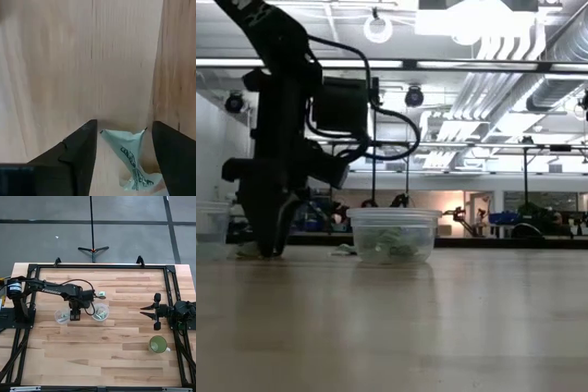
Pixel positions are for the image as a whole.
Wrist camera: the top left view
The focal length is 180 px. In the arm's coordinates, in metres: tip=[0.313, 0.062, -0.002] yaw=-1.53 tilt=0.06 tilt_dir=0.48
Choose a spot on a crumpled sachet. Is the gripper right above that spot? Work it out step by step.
Crumpled sachet: pixel (130, 155)
Spot straight below the gripper: (127, 130)
Gap right in the picture ≈ 0.001 m
Gap up in the picture ≈ -0.017 m
Picture right, in the arm's axes = (cos(yaw), sin(yaw)) = (cos(-1.53), sin(-1.53)) = (0.041, -0.999)
Picture up, in the arm's axes = (-sin(yaw), cos(yaw)) = (0.999, 0.041)
Move = gap right × picture right + gap up × picture up = 0.001 × (0.041, -0.999) + (-0.017) × (0.999, 0.041) = (-0.017, -0.002) m
New position = tip + move = (0.313, 0.062) + (-0.017, -0.002) = (0.296, 0.060) m
Distance to move = √((-0.017)² + (-0.002)²) = 0.017 m
Lined up (within 0.02 m)? 0.017 < 0.02, so yes
